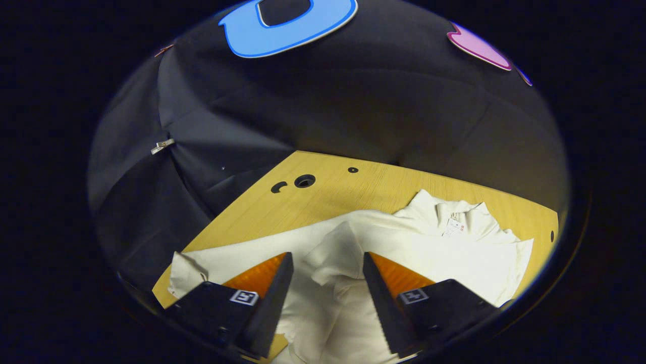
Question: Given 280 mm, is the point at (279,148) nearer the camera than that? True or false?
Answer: false

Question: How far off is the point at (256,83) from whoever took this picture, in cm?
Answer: 24.0 cm from the camera.

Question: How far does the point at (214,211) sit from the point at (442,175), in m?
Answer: About 0.858 m apart.

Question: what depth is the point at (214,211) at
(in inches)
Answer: Around 24.0 in.

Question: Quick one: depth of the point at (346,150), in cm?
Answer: Close to 39.8 cm.

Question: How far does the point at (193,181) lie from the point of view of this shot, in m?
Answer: 0.535 m.

